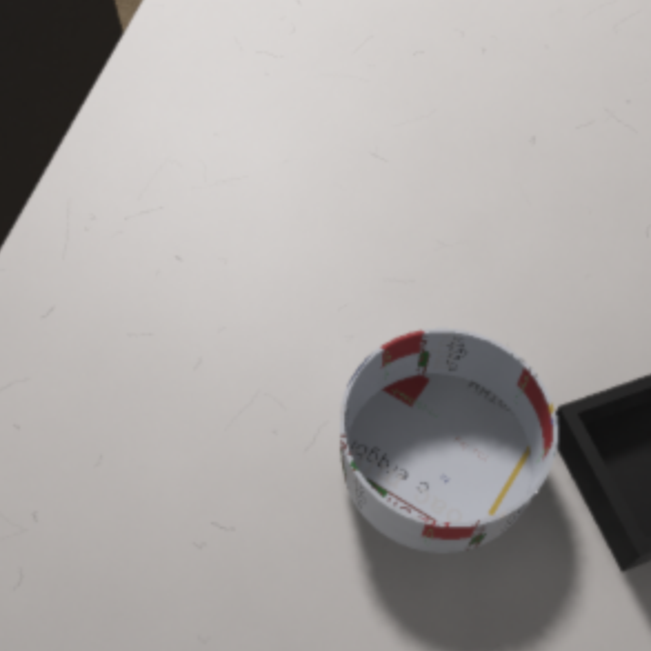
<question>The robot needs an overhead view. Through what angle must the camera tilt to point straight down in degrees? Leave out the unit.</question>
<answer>31</answer>
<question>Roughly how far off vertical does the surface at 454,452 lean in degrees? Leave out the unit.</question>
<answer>90</answer>
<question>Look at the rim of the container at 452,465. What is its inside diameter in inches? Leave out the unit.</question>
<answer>2.8</answer>
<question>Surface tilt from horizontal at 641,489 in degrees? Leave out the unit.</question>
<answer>0</answer>
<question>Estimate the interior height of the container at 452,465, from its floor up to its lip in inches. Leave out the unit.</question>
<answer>1.2</answer>
